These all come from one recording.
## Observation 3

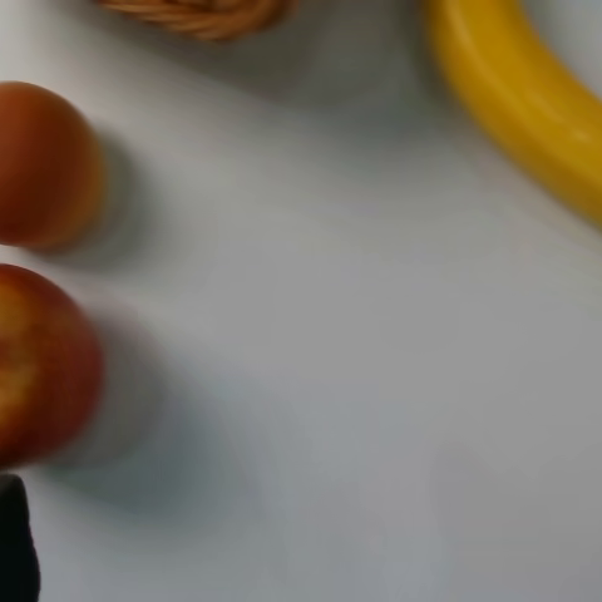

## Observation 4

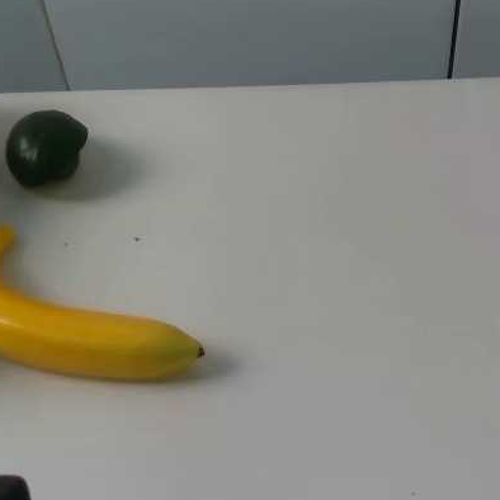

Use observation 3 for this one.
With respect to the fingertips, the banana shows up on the right side of the frame.
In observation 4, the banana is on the left.
